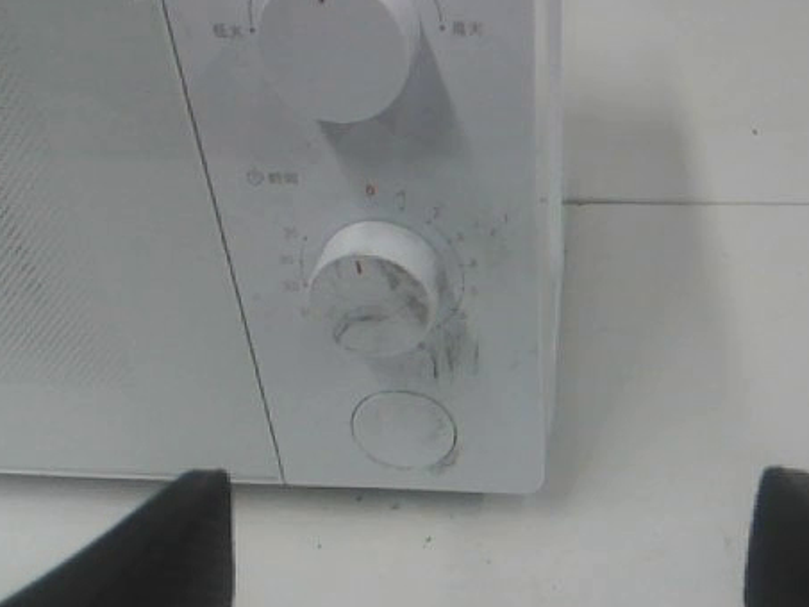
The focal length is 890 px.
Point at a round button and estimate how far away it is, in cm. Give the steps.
Location: (406, 432)
Endpoints: (352, 431), (454, 431)
Size in pixels = 454 - 352 = 102 px
Real size ≈ 3.4 cm
Distance = focal length * real size / size in pixels = 890 * 3.4 / 102 = 29.7 cm
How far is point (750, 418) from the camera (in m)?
0.364
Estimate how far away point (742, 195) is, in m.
0.526
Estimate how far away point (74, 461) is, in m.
0.324
